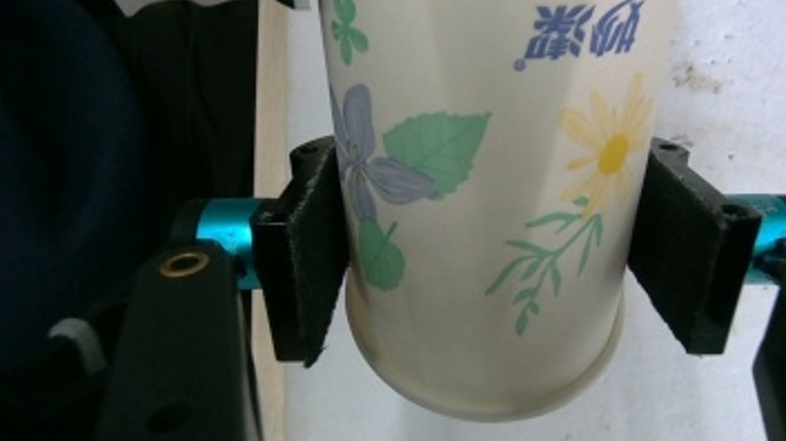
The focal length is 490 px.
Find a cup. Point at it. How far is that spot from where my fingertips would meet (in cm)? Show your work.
Where the fingertips would meet: pixel (483, 223), depth ≈ 11.2 cm
Cup: pixel (490, 172), depth ≈ 7.2 cm
Ahead = object depth - fingertip depth = 7.2 - 11.2 = -4.0 cm
Right of the fingertips ≈ -0.2 cm
Down from the fingertips ≈ -1.0 cm
Distance = √(ahead² + right² + down²) = √((-4.0)² + (-0.2)² + (-1.0)²) = 4.1 cm
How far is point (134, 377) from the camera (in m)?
0.051
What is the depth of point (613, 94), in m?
0.070
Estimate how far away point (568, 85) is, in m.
0.066
